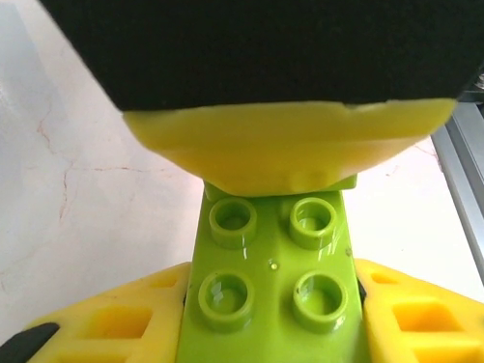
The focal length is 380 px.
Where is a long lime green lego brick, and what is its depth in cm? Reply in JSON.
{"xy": [244, 324], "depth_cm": 6.3}
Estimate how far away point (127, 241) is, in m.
0.195
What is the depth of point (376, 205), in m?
0.213
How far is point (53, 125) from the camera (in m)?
0.261
